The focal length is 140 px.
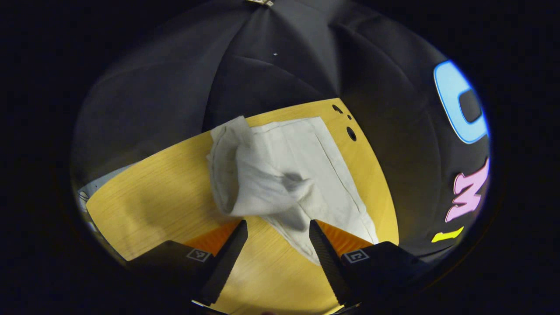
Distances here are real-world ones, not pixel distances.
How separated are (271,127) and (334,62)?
0.39 meters

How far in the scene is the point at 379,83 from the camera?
0.923 feet

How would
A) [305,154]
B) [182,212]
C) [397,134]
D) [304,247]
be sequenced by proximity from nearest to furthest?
[182,212] → [304,247] → [305,154] → [397,134]

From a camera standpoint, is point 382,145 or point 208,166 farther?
point 382,145

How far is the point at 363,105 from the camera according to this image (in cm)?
37.7

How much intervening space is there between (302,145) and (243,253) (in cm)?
18.8

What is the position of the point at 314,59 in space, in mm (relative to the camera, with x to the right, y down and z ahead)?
(114, -376, 340)

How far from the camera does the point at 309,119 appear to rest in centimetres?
25.7

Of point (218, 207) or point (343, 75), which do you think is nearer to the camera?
point (218, 207)

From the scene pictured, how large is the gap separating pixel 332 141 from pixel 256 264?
0.914ft

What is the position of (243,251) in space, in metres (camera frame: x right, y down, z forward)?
(-0.039, 0.114, 0.119)

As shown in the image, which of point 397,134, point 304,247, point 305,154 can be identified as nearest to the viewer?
point 304,247

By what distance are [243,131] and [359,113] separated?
43.5 cm

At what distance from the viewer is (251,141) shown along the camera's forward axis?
0.547 feet

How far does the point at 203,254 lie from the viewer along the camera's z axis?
5.6 centimetres

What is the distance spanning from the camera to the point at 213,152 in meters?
0.14

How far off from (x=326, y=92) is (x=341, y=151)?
0.30 metres

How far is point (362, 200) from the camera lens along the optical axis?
279 millimetres

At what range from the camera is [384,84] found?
269 mm

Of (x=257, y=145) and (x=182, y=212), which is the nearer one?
(x=182, y=212)

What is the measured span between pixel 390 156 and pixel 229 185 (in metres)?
0.53

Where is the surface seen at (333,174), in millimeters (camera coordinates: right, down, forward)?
(98, 30, 241)

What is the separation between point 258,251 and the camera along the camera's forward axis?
127 mm
